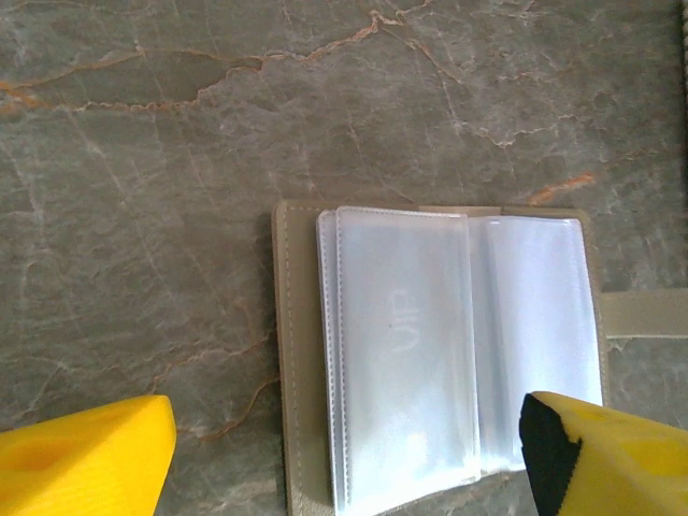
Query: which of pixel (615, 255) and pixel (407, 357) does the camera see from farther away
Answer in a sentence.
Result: Pixel (615, 255) is deeper.
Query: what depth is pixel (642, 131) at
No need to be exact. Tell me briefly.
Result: Close to 237 millimeters.
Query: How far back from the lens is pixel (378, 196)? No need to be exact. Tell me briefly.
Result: Around 155 millimeters.
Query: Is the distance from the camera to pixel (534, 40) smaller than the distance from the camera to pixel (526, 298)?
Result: No.
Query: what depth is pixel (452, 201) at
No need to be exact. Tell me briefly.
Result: Depth: 170 millimeters.
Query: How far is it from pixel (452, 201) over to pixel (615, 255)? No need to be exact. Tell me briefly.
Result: 107 millimeters
